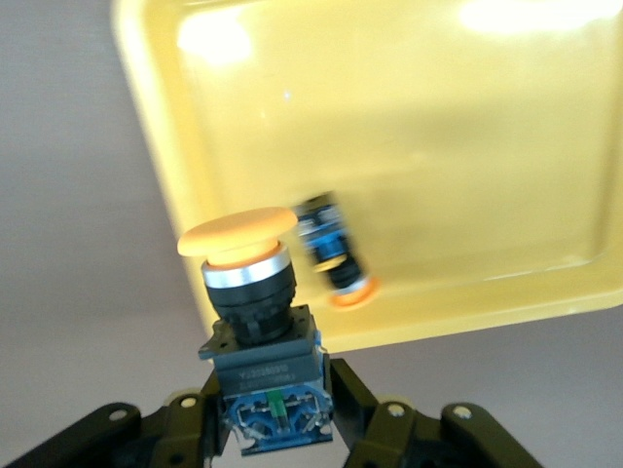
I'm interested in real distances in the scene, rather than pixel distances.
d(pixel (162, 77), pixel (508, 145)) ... 231 mm.
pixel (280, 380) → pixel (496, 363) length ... 284 mm.
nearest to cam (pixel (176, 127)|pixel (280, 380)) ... Pixel (280, 380).
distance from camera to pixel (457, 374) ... 336 mm.
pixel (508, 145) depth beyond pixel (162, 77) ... 46 mm.
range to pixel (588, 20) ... 236 mm.
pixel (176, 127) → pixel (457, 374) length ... 305 mm.
